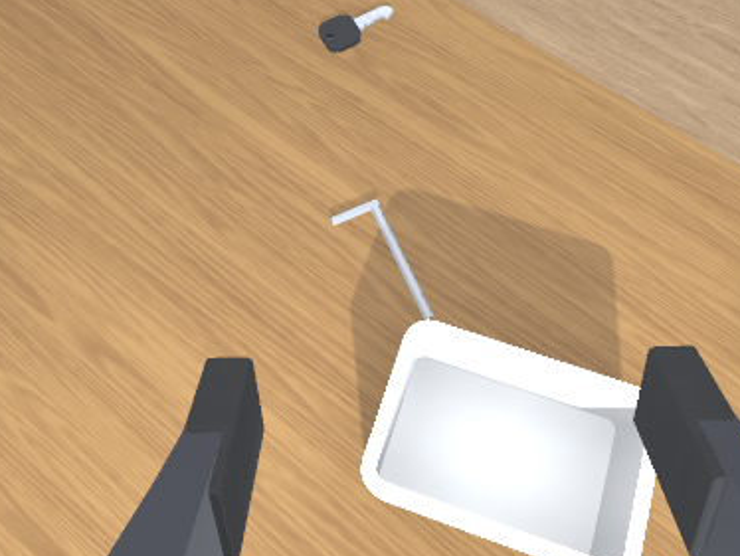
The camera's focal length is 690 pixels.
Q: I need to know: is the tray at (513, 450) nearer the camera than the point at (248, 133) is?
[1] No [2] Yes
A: 2
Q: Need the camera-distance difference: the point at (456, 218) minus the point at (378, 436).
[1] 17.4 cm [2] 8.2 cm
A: 2
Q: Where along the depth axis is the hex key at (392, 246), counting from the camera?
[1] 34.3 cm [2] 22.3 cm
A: 1
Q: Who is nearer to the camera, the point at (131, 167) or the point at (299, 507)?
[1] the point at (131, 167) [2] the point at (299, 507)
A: 2
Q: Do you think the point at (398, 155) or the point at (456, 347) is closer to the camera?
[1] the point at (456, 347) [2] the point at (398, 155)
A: 1
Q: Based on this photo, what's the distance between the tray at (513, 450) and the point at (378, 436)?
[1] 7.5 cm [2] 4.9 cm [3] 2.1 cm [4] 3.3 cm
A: 1
